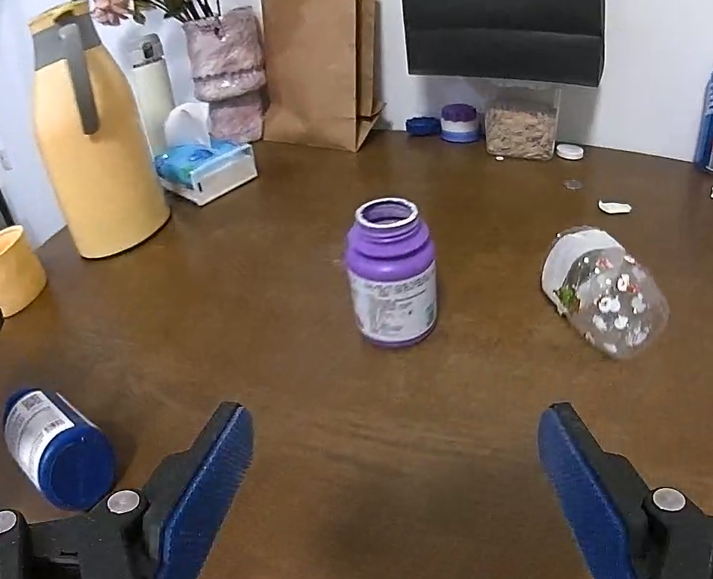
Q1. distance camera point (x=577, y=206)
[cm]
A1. 48.8

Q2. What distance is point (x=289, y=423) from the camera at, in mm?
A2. 306

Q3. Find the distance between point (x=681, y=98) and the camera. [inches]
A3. 20.7

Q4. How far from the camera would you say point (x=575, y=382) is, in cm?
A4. 29.7

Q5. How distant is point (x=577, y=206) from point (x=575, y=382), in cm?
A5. 27.1

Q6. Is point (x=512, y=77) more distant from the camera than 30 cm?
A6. yes

